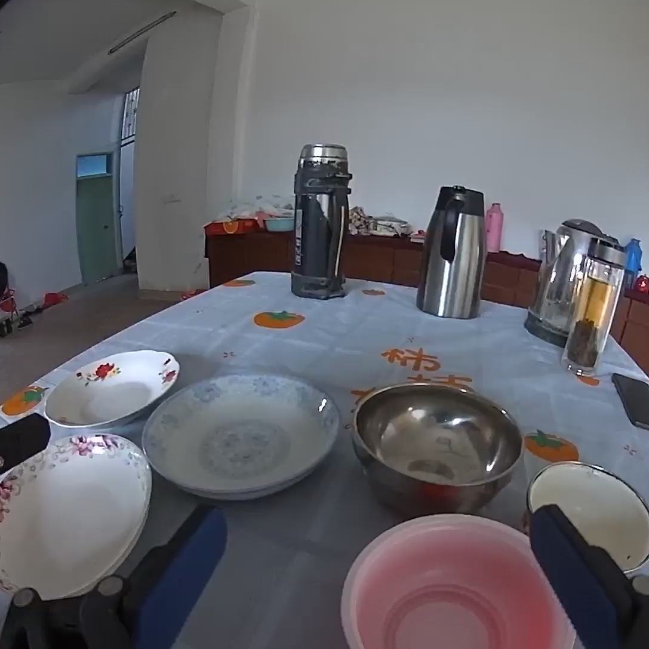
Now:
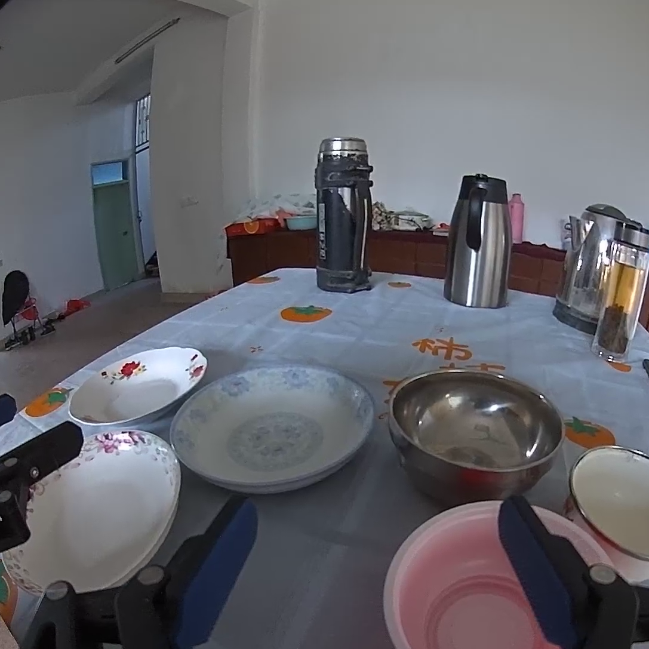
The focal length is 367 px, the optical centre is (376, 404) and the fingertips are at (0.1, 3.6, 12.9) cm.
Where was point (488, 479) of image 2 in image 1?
[447, 492]
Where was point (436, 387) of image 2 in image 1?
[401, 400]
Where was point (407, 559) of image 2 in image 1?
[365, 568]
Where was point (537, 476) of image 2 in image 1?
[495, 490]
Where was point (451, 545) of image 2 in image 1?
[409, 555]
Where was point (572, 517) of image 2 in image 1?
[527, 531]
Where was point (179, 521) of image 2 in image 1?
[149, 526]
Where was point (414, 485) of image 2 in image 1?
[375, 496]
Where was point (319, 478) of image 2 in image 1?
[284, 487]
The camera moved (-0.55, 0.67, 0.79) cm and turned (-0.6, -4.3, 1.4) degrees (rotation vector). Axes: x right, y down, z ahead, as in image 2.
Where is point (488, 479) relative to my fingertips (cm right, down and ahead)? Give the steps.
Match in image 1: (447, 492)
Lens distortion: too large to triangulate
Depth by eye ≈ 20.3 cm
Right of the camera ≈ 6.5 cm
Down from the camera ≈ 4.4 cm
From the fingertips = (right, down, depth) - fingertips = (6.5, 4.4, 20.3) - (0.1, 3.6, 12.9) = (6.4, 0.8, 7.4) cm
Between the fingers? no
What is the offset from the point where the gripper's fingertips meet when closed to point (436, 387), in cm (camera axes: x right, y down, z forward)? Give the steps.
Match in image 1: (401, 400)
Lens distortion: small
With the camera's turn undone = (401, 400) rotated by (0.6, 4.3, -1.4) degrees = (429, 395)
Shift in y = 395 - 387 = 8 px, too small to triangulate
Depth by eye ≈ 29.4 cm
Right of the camera = (x - centre x) · depth / focal length = (436 - 376) · 29.4 / 367 = 4.8 cm
Down from the camera = (y - centre y) · depth / focal length = (387 - 404) · 29.4 / 367 = -1.4 cm
From the fingertips = (right, down, depth) - fingertips = (4.8, -1.4, 29.4) - (0.1, 3.6, 12.9) = (4.7, -5.0, 16.5) cm
Between the fingers? no
